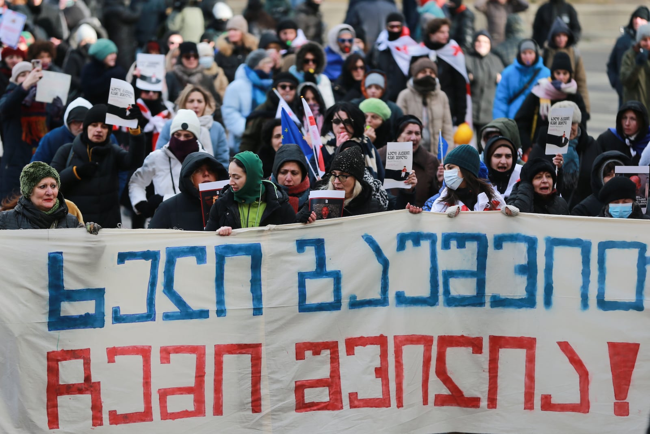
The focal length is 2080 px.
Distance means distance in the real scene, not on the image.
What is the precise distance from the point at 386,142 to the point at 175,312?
6.56 m

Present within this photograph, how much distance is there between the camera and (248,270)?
1202 cm

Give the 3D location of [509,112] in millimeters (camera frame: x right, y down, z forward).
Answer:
(1941, -1102, 21859)

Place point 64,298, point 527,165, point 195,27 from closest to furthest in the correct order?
point 64,298 → point 527,165 → point 195,27

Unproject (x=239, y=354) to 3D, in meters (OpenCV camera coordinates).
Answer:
(-0.49, 0.78, 11.83)

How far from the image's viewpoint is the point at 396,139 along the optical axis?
1662 centimetres

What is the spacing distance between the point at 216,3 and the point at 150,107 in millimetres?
10794

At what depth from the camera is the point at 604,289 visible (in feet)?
39.3

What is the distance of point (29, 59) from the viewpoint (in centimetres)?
2137

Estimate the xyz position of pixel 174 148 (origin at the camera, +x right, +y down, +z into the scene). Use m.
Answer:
(-1.12, -0.51, 15.41)

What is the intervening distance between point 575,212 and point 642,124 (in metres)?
3.34

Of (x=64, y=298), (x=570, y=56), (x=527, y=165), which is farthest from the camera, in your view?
(x=570, y=56)

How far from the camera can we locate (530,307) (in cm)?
1198

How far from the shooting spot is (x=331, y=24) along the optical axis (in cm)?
3881

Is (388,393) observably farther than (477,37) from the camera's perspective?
No

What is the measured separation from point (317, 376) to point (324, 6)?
94.0 feet

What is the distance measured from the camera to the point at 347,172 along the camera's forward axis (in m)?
12.8

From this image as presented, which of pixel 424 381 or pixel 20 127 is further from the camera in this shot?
pixel 20 127

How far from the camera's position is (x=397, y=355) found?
39.0ft

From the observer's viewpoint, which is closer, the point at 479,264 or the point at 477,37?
the point at 479,264

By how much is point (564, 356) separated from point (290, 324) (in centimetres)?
157

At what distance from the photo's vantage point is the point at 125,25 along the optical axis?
1140 inches

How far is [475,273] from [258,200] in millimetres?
1450
